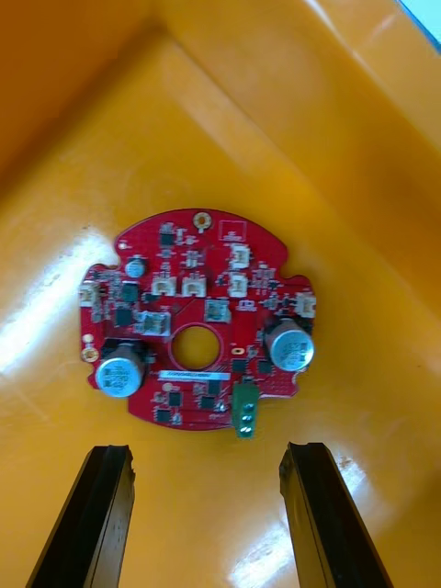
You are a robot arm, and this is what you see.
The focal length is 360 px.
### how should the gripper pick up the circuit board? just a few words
gently, by its outer edges

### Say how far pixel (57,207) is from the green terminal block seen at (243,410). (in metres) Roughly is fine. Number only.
0.11

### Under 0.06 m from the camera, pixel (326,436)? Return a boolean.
false

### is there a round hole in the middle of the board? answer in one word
yes

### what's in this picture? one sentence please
a red circuit board with capacitors, white connectors and a green terminal block lies on a shiny orange-yellow surface, with two dark gripper fingers at the bottom.

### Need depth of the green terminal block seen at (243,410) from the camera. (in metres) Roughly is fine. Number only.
0.14

